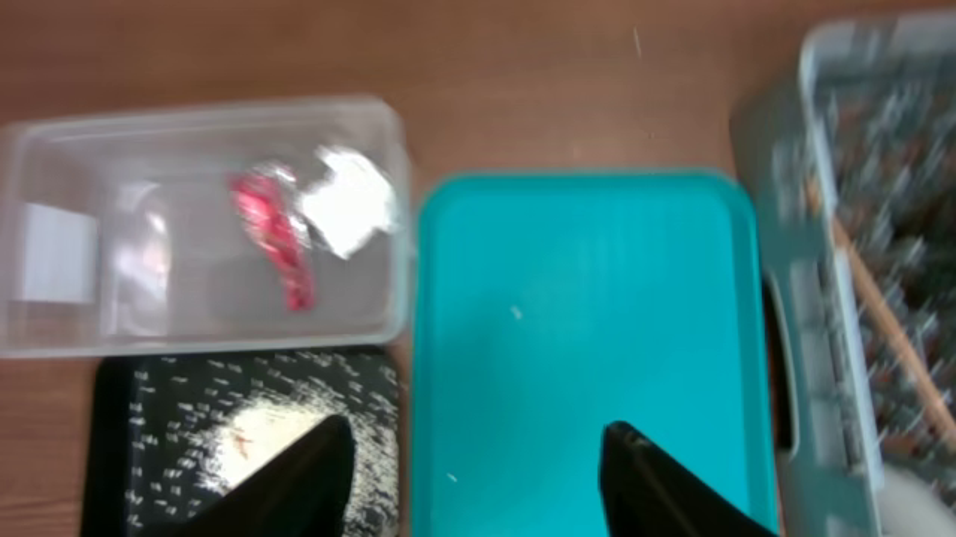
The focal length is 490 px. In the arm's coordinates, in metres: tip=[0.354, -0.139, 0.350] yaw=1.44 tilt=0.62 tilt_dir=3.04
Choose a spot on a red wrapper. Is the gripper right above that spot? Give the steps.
Red wrapper: at (277, 231)
Where the gripper would land: (484, 368)
Gap right in the image ~ -0.188 m
Gap up in the image ~ 0.120 m
Image right, in the arm's axes = (cos(yaw), sin(yaw)) = (cos(1.44), sin(1.44)) = (0.130, 0.991)
Image up, in the arm's axes = (-sin(yaw), cos(yaw)) = (-0.991, 0.130)
Move = gap right * image right + gap up * image up = -0.188 * (0.130, 0.991) + 0.120 * (-0.991, 0.130) = (-0.143, -0.171) m
Goal = tip + move = (0.354, -0.139) + (-0.143, -0.171) = (0.211, -0.310) m
Length of the move = sqrt((-0.143)**2 + (-0.171)**2) = 0.223 m
Lined up (within 0.02 m)? 0.223 >= 0.02, so no
